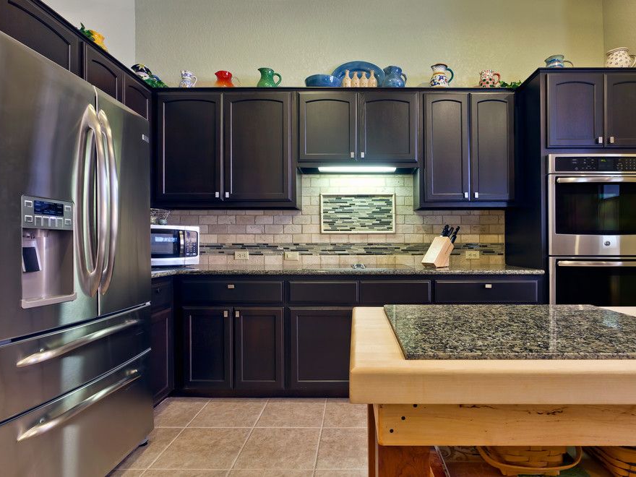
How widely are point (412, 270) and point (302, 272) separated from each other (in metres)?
0.76

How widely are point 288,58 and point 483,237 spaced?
2269mm

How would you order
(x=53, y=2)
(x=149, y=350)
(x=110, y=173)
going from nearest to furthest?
(x=110, y=173) < (x=149, y=350) < (x=53, y=2)

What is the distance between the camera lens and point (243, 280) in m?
2.72

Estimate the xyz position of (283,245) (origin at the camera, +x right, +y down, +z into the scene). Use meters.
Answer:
(-0.29, 0.06, 3.34)

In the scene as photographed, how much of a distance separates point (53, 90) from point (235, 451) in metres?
1.83

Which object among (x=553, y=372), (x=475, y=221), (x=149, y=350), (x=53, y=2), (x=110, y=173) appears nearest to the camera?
(x=553, y=372)

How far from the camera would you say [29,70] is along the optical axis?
1.33 m

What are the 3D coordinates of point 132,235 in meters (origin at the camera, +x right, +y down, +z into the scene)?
(-0.88, -0.01, 1.89)

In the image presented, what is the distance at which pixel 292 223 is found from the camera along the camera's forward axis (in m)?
3.34

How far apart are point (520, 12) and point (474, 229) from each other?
1.90 meters

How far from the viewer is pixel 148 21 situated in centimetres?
342

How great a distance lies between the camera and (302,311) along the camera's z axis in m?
2.69

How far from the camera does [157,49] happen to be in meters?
3.42

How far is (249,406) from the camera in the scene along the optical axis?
261cm

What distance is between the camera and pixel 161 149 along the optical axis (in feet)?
9.85

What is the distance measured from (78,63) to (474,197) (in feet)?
8.80

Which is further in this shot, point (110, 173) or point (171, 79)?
point (171, 79)

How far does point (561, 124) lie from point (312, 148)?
5.74 ft

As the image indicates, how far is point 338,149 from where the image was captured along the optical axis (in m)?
2.96

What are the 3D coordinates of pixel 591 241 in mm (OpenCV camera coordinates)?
(1828, 21, 2553)

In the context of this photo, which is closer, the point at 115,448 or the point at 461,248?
the point at 115,448

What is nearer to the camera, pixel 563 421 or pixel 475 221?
pixel 563 421
